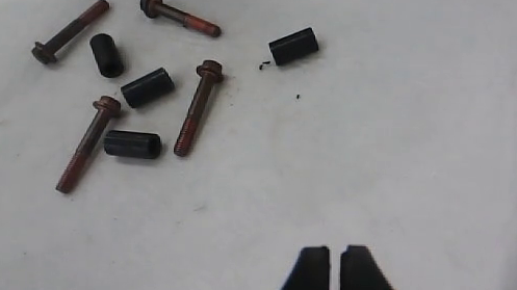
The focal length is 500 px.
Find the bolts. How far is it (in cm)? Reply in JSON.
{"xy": [197, 107], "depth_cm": 36.1}
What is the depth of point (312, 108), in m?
0.357
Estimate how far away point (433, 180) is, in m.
0.315
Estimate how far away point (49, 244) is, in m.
0.337
